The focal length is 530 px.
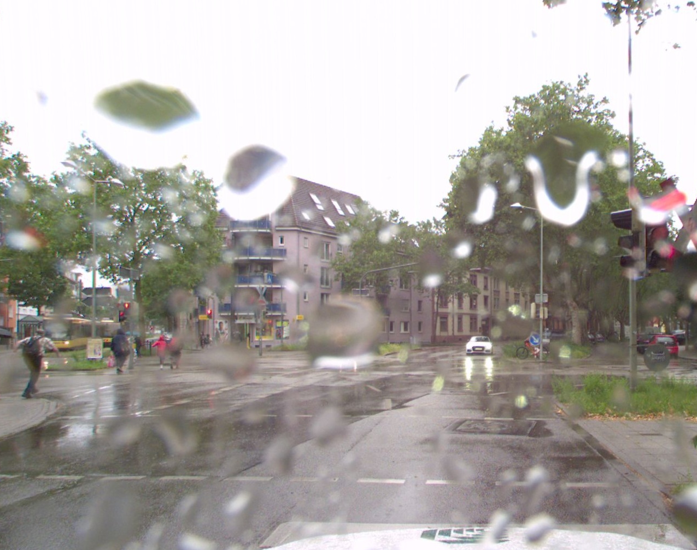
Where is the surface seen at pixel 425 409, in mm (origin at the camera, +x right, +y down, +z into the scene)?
(1454, 2462, 9559)

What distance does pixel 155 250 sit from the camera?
39.2 m

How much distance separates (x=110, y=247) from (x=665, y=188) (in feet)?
120

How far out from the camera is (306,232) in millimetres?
57427

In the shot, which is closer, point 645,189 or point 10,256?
point 645,189

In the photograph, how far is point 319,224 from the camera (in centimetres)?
5890

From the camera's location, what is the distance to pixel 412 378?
51.3 feet

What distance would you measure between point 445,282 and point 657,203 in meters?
56.2

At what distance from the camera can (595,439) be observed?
6.58 meters

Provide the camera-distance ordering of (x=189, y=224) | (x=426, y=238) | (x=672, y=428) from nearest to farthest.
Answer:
(x=672, y=428)
(x=189, y=224)
(x=426, y=238)

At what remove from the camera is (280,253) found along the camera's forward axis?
56.2 meters

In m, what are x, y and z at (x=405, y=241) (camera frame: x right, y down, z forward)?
(6.65, -3.55, 58.54)

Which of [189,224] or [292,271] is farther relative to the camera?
[292,271]

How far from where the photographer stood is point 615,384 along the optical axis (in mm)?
10533

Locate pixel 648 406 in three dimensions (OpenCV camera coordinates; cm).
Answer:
(531, 228, 841)

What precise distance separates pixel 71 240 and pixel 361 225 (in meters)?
26.9

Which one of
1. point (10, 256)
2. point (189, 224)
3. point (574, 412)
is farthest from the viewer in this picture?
point (189, 224)

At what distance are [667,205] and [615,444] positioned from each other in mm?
3216

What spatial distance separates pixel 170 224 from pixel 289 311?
1488cm

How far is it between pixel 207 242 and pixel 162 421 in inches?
1382

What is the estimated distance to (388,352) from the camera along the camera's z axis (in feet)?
122

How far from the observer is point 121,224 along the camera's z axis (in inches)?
1711

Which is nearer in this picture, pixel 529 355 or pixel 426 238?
pixel 529 355
